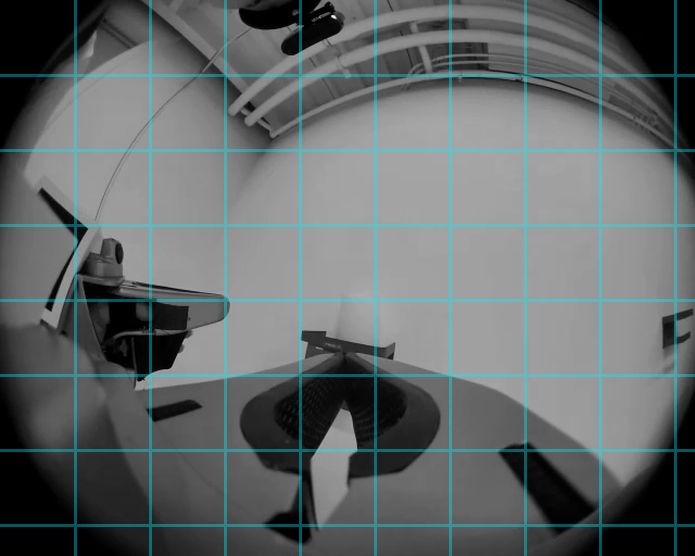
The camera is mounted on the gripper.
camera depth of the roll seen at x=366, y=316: 377 mm
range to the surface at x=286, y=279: 518 mm
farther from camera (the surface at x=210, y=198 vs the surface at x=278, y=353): the surface at x=210, y=198
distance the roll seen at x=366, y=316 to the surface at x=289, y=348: 246 mm
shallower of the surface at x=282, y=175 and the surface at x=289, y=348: the surface at x=289, y=348
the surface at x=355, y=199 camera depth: 507 mm
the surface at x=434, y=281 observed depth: 339 mm
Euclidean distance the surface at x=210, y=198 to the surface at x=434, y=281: 1319 mm
